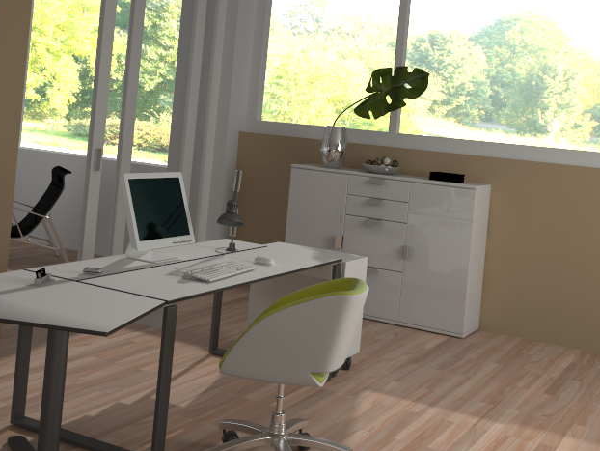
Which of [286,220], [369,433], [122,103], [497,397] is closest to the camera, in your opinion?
[369,433]

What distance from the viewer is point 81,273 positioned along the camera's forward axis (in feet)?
12.8

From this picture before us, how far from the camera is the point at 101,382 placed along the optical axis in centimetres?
463

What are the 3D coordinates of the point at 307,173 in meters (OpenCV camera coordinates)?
(0.06, -0.41, 6.69)

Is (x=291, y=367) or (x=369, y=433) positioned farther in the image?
(x=369, y=433)

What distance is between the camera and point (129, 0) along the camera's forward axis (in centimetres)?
606

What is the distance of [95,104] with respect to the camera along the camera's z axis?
19.4 ft

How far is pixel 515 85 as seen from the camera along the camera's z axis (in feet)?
20.7

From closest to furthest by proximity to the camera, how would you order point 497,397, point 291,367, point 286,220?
1. point 291,367
2. point 497,397
3. point 286,220

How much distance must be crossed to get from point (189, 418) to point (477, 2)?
3.91 meters

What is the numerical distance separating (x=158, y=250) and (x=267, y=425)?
1101 mm

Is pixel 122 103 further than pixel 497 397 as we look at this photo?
Yes

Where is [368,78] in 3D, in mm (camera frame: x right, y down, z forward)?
(568, -1205, 6900)

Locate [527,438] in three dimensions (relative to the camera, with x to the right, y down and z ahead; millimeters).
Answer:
(1120, 1039, 4320)

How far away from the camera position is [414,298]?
20.8 feet

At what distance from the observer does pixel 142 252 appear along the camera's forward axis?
447cm

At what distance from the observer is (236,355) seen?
11.5ft

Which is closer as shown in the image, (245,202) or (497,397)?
(497,397)

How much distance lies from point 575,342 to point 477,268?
2.77 feet

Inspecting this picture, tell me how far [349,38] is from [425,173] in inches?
52.5

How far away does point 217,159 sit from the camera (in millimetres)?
7307

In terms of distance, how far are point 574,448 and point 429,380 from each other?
1.07 meters

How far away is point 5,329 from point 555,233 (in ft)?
12.4
